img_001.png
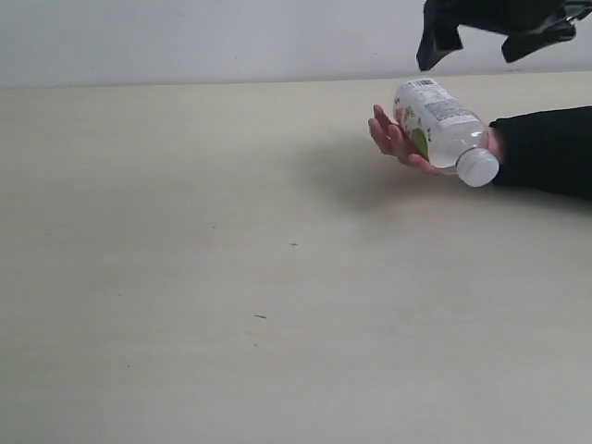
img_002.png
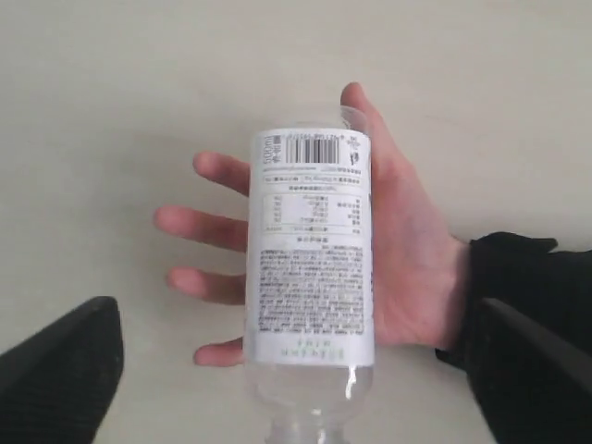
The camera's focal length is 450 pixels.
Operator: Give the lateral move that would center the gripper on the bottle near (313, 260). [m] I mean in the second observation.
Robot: right by 0.008
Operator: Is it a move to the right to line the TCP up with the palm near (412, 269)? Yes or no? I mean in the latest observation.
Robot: Yes.
